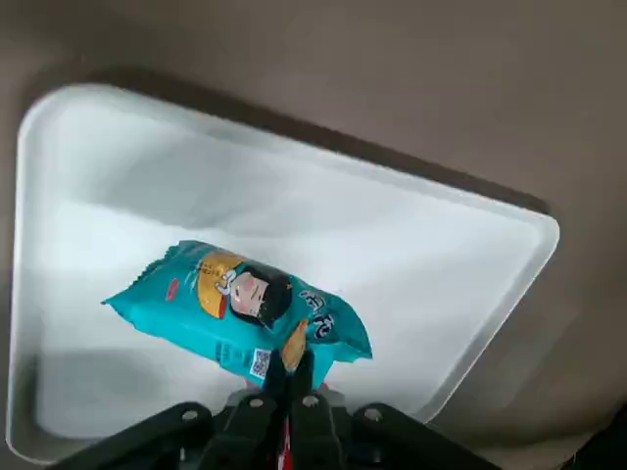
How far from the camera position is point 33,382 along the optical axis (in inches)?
9.36

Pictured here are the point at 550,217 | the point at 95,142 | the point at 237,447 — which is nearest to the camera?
the point at 237,447

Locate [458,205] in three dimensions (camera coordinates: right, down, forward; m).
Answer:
(0.106, -0.023, 0.277)

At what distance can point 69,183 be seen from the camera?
0.186m

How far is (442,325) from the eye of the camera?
0.345 m

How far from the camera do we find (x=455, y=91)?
228 mm

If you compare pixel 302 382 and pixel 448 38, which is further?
pixel 448 38

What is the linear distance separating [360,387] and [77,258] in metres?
0.261

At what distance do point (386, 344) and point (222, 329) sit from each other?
22.2 cm

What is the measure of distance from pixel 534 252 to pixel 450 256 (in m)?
0.092

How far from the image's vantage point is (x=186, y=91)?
182 mm

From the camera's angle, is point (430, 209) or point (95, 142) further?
point (430, 209)

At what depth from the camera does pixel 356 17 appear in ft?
0.620

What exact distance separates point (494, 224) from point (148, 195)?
0.251m

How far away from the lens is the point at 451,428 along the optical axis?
45.6cm

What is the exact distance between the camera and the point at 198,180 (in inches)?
8.09

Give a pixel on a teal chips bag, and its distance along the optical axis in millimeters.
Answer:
[240,308], 144 millimeters

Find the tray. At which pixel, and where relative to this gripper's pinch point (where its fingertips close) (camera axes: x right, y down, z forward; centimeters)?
[441, 264], offset (11.0, -3.2, 14.7)

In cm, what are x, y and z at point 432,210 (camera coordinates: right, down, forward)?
(8.4, -1.9, 27.1)
